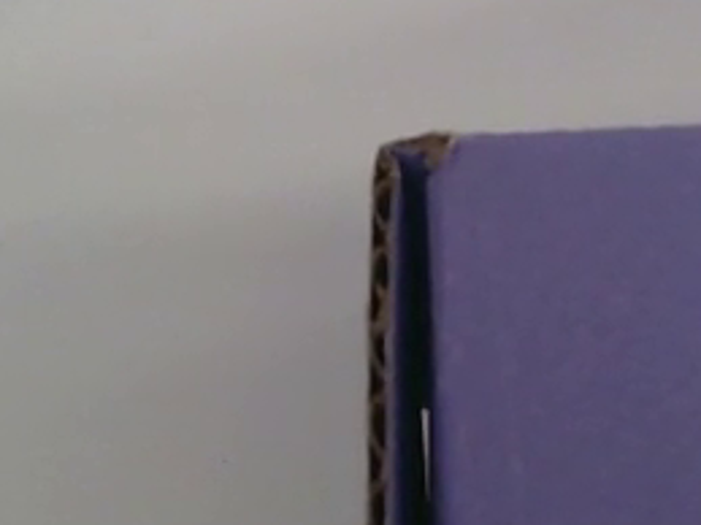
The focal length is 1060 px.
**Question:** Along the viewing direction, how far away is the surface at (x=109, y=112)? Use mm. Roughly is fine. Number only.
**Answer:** 298

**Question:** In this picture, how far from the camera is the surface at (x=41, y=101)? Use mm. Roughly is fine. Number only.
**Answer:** 301

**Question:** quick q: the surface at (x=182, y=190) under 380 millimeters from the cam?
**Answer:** Yes.

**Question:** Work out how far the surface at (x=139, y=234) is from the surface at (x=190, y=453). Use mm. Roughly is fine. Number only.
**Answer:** 63

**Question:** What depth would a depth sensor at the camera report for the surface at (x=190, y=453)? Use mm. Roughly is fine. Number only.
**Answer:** 242

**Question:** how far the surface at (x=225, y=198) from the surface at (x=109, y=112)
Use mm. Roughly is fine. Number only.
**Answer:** 45

